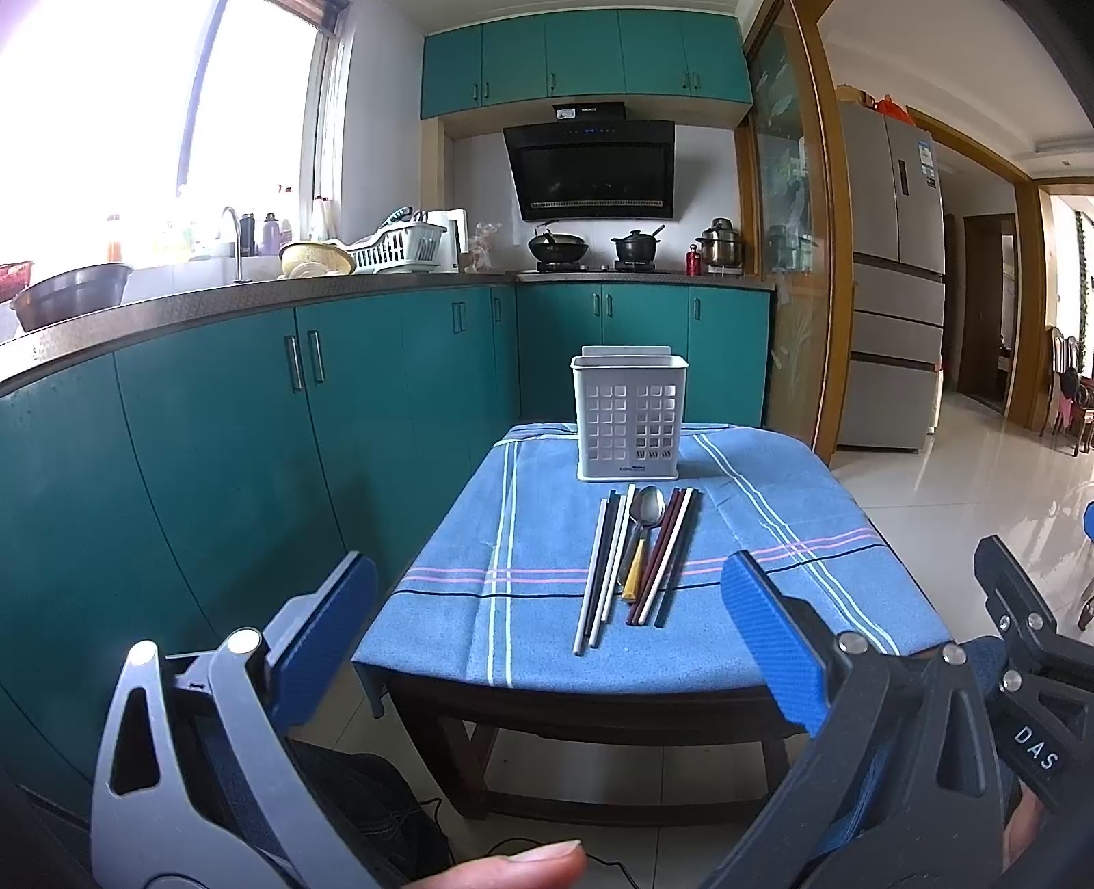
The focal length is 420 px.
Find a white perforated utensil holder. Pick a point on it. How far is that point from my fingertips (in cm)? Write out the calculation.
Where the fingertips would meet: at (546, 545), depth ≈ 13.1 cm
White perforated utensil holder: at (628, 393), depth ≈ 52.1 cm
Ahead = object depth − fingertip depth = 52.1 − 13.1 = 39.0 cm
Right of the fingertips ≈ 10.3 cm
Down from the fingertips ≈ -8.8 cm
Distance = √(ahead² + right² + down²) = √(39.0² + 10.3² + (-8.8)²) = 41.3 cm
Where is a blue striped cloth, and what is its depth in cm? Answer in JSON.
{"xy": [487, 603], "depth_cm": 34.8}
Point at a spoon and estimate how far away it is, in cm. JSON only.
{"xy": [647, 511], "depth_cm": 47.6}
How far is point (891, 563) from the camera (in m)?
0.332
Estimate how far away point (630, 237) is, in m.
2.043
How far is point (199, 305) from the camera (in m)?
0.415
